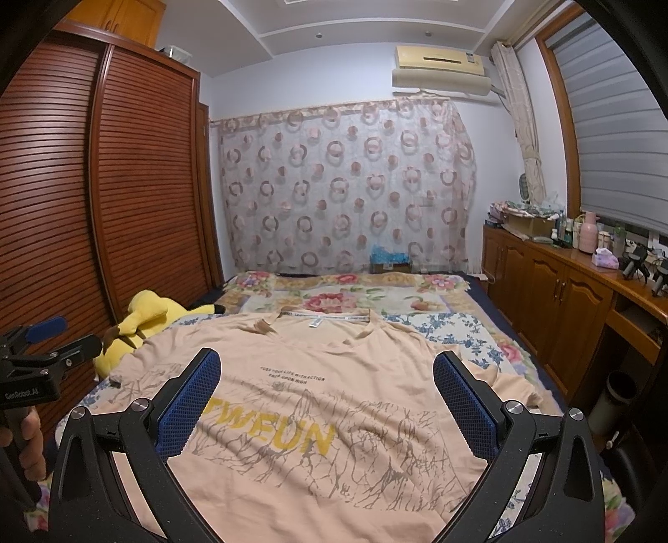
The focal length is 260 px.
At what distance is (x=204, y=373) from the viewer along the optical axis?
0.091m

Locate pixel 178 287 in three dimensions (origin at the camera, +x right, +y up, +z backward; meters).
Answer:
(-0.767, -0.055, -1.179)

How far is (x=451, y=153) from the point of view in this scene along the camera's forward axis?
5.963ft

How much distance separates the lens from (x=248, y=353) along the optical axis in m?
0.414

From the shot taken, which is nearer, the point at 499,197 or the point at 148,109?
the point at 148,109

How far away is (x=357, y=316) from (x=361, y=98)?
6.862ft

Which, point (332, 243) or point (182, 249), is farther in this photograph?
point (332, 243)

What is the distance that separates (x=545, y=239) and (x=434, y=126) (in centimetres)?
127.7

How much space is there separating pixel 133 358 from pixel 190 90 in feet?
4.915

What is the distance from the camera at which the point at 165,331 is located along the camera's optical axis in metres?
0.496

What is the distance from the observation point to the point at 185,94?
1.038 meters

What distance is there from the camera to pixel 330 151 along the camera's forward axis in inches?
79.25

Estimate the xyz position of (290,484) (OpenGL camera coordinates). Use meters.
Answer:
(-0.035, -0.199, -0.187)

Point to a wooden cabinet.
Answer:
[564, 301]

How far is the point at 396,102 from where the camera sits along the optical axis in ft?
5.810

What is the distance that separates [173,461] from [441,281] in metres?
1.491

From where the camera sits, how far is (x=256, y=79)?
1.874m

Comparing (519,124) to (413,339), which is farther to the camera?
(519,124)
